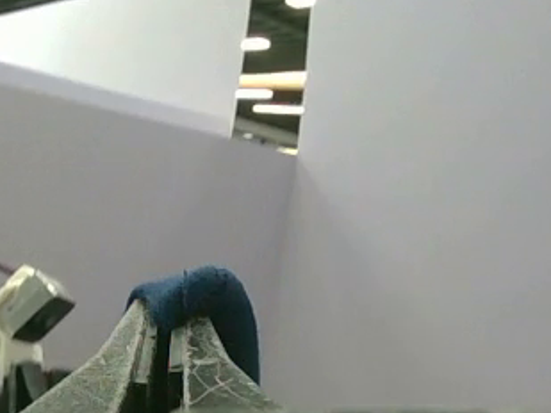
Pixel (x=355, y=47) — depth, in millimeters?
1002 mm
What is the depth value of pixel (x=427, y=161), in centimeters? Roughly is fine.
91 cm
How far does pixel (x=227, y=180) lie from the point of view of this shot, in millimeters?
1022 mm
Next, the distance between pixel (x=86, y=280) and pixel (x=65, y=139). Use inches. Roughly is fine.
7 in
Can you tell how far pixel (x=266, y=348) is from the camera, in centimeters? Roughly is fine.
107 cm
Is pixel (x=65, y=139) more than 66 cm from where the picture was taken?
yes
